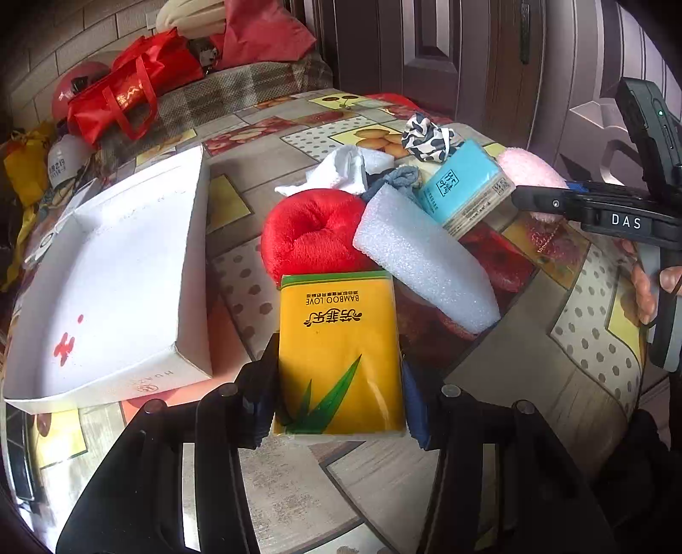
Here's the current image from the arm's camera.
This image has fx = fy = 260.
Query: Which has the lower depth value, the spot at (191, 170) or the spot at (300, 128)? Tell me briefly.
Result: The spot at (191, 170), by the look of it.
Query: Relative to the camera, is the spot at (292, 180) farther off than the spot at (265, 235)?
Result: yes
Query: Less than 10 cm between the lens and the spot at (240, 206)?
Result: no
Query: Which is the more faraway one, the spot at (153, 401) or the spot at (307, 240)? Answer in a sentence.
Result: The spot at (307, 240) is the more distant one.
